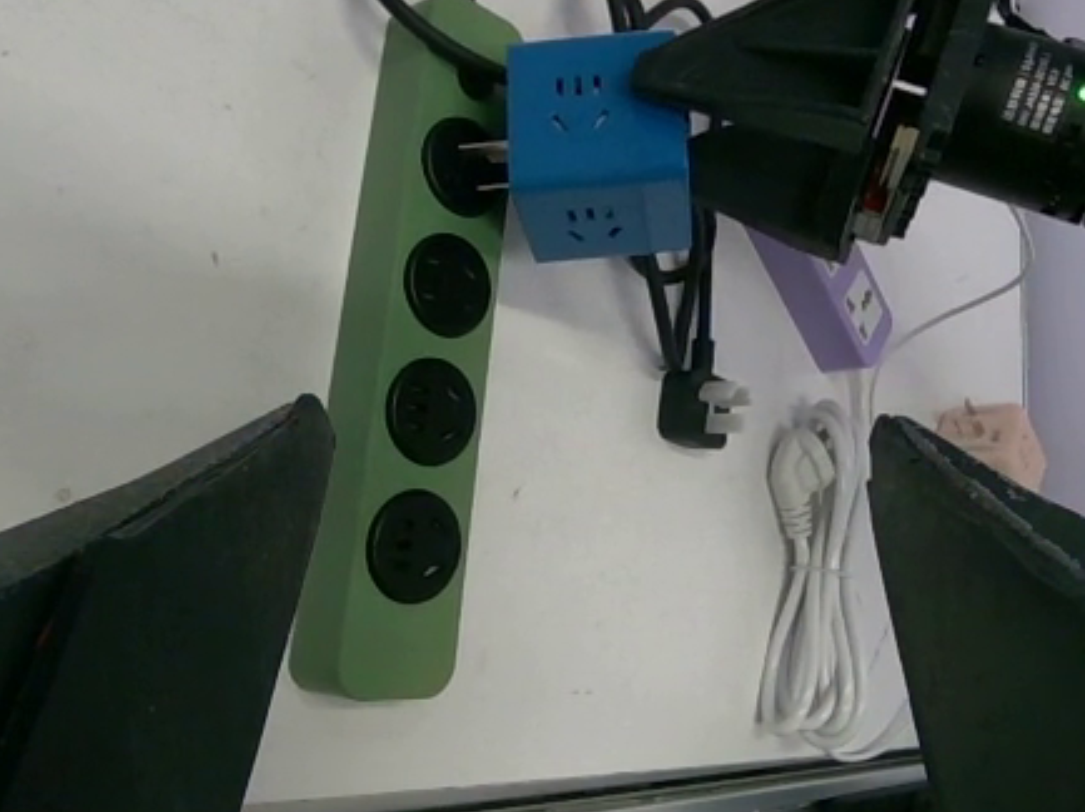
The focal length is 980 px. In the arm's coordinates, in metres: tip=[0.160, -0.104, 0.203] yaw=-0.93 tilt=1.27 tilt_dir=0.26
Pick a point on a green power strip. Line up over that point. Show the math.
Green power strip: at (379, 602)
Going straight down, the gripper lands at: (76, 460)
Gap right in the image ≈ 0.085 m
Gap up in the image ≈ -0.041 m
Image right, in the arm's axes = (cos(yaw), sin(yaw)) = (cos(-0.93), sin(-0.93)) = (0.598, -0.802)
Image up, in the arm's axes = (-sin(yaw), cos(yaw)) = (0.802, 0.598)
Move = gap right * image right + gap up * image up = 0.085 * (0.598, -0.802) + (-0.041) * (0.802, 0.598) = (0.018, -0.093) m
Goal = tip + move = (0.160, -0.104) + (0.018, -0.093) = (0.178, -0.197) m
Length of the move = sqrt(0.018^2 + (-0.093)^2) = 0.095 m
Lined up before moving (within 0.02 m)? 0.095 >= 0.02, so no
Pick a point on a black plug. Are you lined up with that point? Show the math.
Black plug: at (697, 414)
Going straight down, the gripper lands at: (76, 460)
Gap right in the image ≈ 0.262 m
Gap up in the image ≈ 0.035 m
Image right, in the arm's axes = (cos(yaw), sin(yaw)) = (cos(-0.93), sin(-0.93)) = (0.598, -0.802)
Image up, in the arm's axes = (-sin(yaw), cos(yaw)) = (0.802, 0.598)
Move = gap right * image right + gap up * image up = 0.262 * (0.598, -0.802) + 0.035 * (0.802, 0.598) = (0.185, -0.189) m
Goal = tip + move = (0.160, -0.104) + (0.185, -0.189) = (0.345, -0.293) m
Length of the move = sqrt(0.185^2 + (-0.189)^2) = 0.264 m
Lined up (within 0.02 m)? 0.264 >= 0.02, so no
